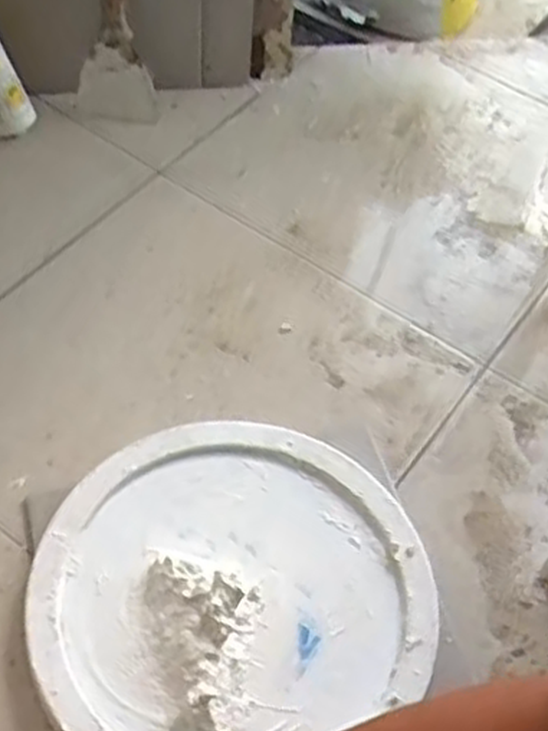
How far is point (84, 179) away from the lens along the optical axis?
3.244 feet

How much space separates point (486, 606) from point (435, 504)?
9.6 centimetres

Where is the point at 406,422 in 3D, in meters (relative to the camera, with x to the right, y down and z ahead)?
(0.120, 0.052, 0.804)

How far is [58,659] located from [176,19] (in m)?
0.728

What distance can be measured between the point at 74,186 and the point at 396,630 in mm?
603

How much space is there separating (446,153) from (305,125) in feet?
0.571

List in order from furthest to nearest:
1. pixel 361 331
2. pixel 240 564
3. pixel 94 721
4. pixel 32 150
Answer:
pixel 32 150, pixel 361 331, pixel 240 564, pixel 94 721

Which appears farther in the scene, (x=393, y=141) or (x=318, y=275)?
(x=393, y=141)

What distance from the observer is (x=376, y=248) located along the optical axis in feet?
3.033

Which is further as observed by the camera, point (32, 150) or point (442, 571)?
point (32, 150)

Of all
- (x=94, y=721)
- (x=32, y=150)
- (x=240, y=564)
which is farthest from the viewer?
(x=32, y=150)

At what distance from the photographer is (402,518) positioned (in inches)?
27.96

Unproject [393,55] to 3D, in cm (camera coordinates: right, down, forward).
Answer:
(15.5, -40.4, 116.7)

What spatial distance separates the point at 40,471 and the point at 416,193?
0.541m

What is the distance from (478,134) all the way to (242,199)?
0.304 metres

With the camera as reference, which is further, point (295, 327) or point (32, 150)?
point (32, 150)

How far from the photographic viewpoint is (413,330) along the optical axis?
0.870 metres

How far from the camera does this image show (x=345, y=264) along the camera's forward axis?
3.009ft

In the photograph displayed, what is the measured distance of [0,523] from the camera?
71.0 cm

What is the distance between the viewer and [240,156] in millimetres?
1032

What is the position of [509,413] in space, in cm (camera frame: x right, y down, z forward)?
(21.8, 4.5, 82.2)

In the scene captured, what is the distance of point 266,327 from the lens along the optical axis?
2.834 ft

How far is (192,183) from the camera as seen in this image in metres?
0.992
